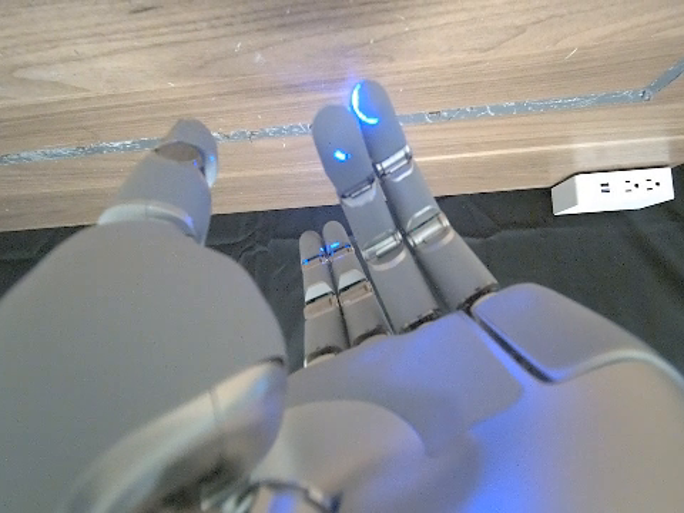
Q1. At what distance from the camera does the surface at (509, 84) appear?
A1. about 9.5 in

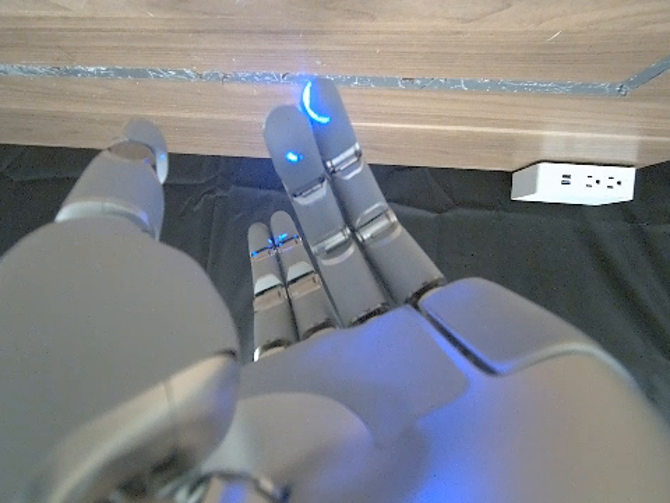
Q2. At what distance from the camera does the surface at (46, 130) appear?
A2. about 17.9 in

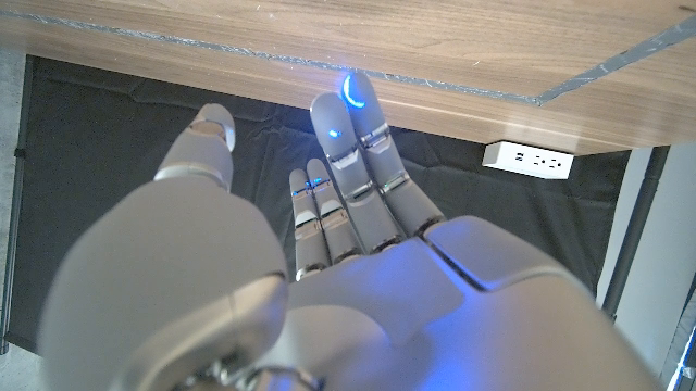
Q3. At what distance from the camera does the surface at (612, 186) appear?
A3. about 19.0 in

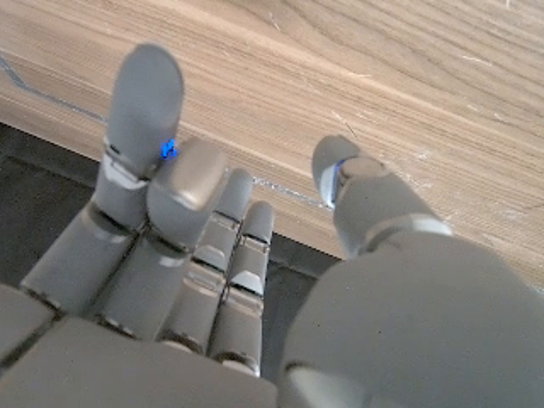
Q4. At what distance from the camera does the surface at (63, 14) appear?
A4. about 11.4 in

